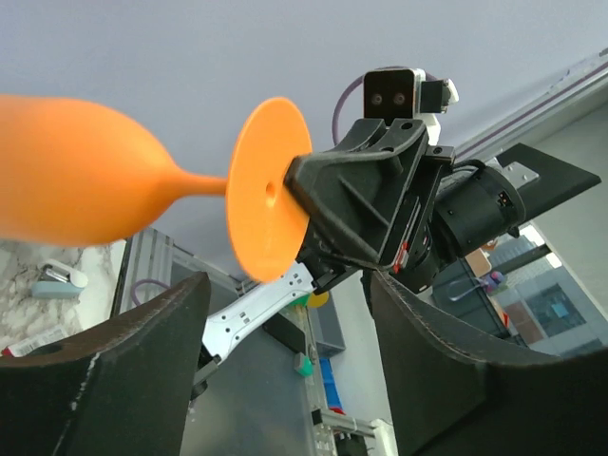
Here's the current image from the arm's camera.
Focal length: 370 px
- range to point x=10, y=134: 0.16 m.
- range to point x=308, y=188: 0.17 m.
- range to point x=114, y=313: 0.59 m.
